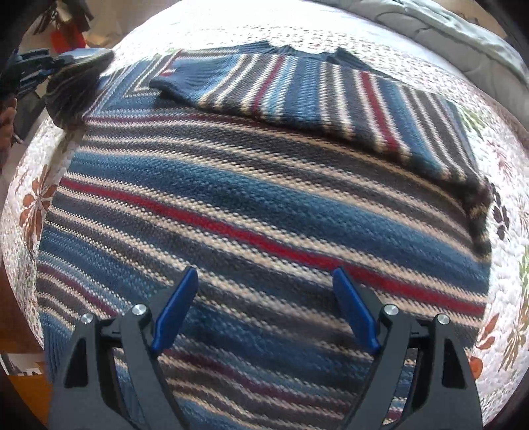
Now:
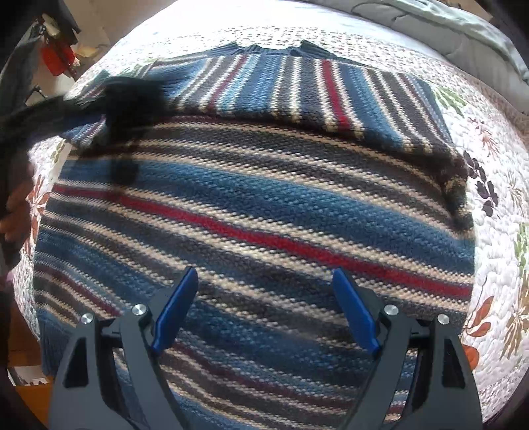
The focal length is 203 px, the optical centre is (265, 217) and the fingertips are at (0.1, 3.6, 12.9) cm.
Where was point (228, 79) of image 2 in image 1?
[269, 81]
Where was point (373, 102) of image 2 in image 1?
[412, 123]
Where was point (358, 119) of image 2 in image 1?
[405, 143]
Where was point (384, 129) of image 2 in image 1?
[426, 154]
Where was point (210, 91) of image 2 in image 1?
[251, 91]
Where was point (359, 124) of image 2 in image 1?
[407, 148]
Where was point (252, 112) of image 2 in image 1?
[303, 122]
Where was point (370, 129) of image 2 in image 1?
[415, 154]
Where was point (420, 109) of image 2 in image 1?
[453, 135]
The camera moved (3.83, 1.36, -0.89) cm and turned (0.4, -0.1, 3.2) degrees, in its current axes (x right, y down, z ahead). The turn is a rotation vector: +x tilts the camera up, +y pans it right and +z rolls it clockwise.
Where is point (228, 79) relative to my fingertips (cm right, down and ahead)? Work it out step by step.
In image 1: (269, 81)
Lens distortion: too large to triangulate
Depth ≈ 18.9 cm
Right of the camera ≈ -4.2 cm
Down from the camera ≈ -15.5 cm
Offset = (right, down, depth) - fingertips = (-4.2, -15.5, 18.9) - (0.1, 3.6, 12.9) = (-4.3, -19.1, 6.0) cm
Between the fingers? no
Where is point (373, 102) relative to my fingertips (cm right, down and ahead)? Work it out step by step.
In image 1: (412, 123)
Lens distortion: too large to triangulate
Depth ≈ 16.6 cm
Right of the camera ≈ 11.3 cm
Down from the camera ≈ -12.1 cm
Offset = (right, down, depth) - fingertips = (11.3, -12.1, 16.6) - (0.1, 3.6, 12.9) = (11.2, -15.7, 3.7) cm
Between the fingers? no
